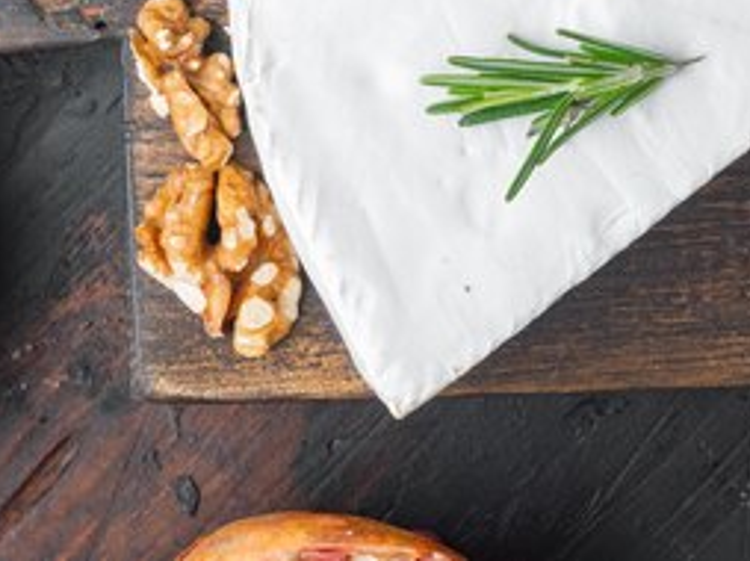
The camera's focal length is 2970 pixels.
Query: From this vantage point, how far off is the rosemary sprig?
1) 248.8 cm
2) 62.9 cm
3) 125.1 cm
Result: 2
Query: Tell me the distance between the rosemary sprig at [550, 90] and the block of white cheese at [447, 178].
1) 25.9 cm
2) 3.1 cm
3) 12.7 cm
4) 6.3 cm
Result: 2
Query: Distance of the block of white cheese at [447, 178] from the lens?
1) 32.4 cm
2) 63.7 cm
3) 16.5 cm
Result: 2
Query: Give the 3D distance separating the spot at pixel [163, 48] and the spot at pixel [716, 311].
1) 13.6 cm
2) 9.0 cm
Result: 1
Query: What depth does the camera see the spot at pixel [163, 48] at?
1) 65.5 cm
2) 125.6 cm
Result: 1
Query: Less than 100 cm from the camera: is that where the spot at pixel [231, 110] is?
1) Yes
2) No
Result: 1
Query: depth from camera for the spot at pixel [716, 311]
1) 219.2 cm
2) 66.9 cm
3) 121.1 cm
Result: 2
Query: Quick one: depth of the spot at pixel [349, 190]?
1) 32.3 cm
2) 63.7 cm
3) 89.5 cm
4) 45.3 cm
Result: 2
